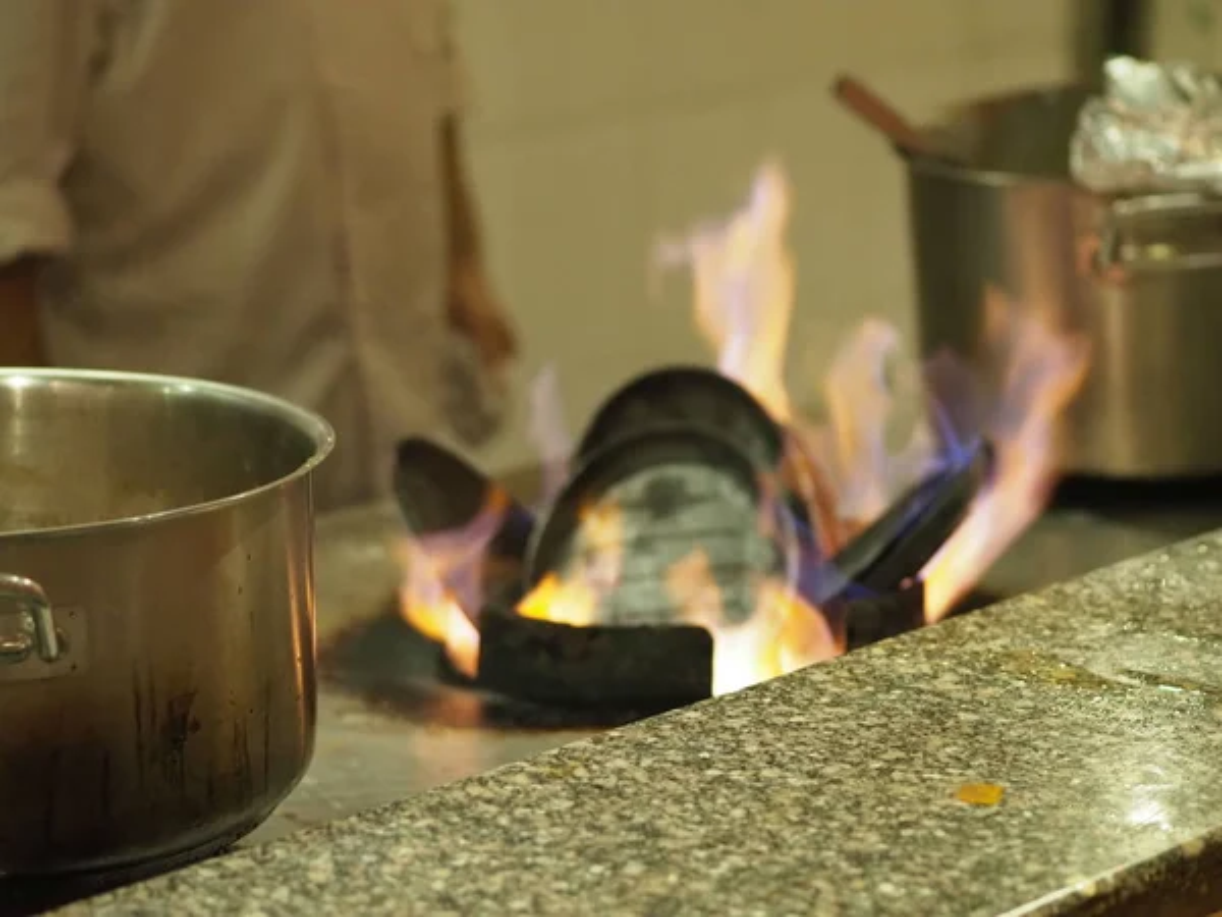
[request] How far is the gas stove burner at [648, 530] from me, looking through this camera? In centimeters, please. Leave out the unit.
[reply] 219.6
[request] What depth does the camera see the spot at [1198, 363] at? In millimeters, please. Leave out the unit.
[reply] 2355
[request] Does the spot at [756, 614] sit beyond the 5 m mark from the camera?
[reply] No.
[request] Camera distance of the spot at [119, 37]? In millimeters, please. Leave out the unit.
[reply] 2670
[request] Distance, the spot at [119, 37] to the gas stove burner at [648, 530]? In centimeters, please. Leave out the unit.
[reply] 75.0
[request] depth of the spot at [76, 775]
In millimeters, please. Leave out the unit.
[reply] 1694
